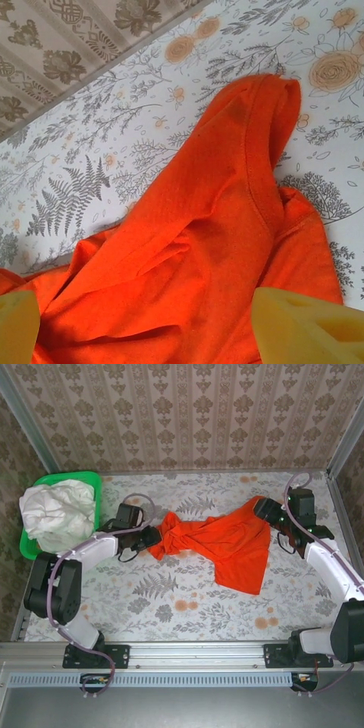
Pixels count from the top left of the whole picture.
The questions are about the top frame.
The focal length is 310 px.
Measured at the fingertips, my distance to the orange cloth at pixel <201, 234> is 17.9 cm.
